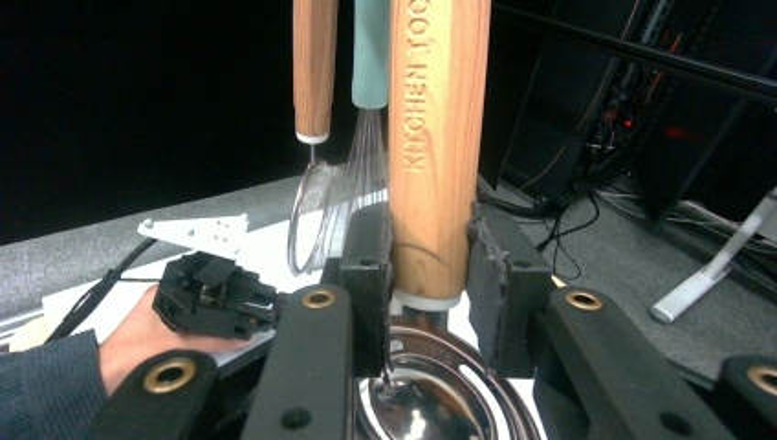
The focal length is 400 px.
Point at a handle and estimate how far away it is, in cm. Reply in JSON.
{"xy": [438, 28], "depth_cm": 8.5}
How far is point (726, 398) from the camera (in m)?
0.06
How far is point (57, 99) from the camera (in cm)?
106.8
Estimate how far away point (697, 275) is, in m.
1.46
